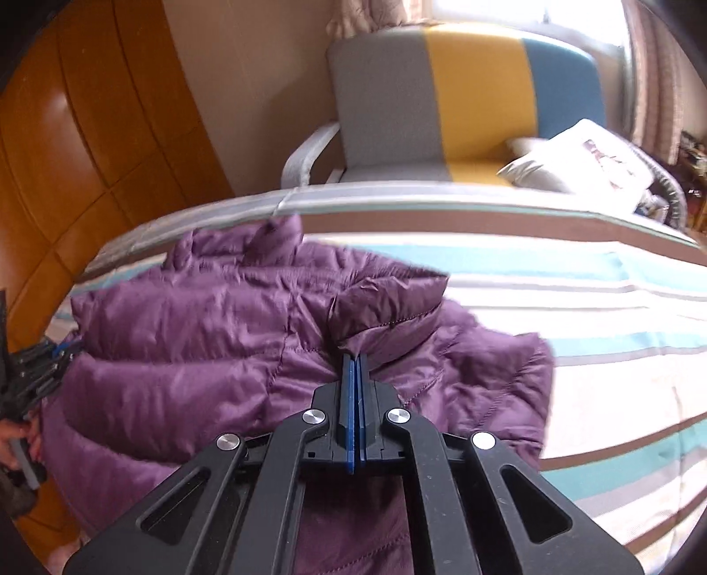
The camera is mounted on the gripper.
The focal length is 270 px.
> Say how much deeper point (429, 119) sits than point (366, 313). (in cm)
66 cm farther.
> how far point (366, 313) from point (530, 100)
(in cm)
Around 108 cm.
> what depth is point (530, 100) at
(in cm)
It's about 63 cm away.
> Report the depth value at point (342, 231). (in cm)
It's about 30 cm away.
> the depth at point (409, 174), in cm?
Roughly 82 cm from the viewpoint.
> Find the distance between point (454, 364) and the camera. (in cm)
Depth: 14 cm.
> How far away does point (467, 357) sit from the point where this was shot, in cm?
Roughly 14 cm from the viewpoint.
